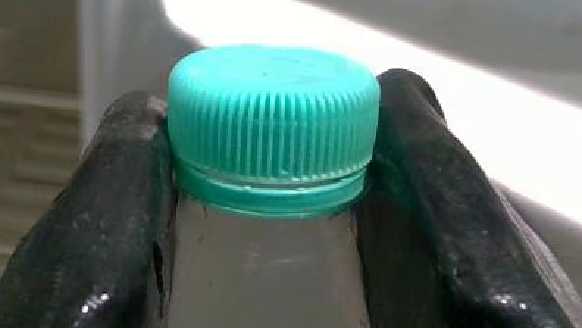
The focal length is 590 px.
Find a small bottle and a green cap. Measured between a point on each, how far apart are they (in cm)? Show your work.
Small bottle: pixel (232, 93), depth ≈ 7.2 cm
Green cap: pixel (271, 125), depth ≈ 7.0 cm
Difference in the image plane ≈ 0.6 cm
Depth difference = 7.2 - 7.0 = 0.2 cm
Total distance = √(difference in the image plane² + depth difference²) = √(0.6² + 0.2²) = 0.6 cm
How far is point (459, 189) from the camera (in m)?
0.066
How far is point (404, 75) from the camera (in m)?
0.093
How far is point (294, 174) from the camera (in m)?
0.071
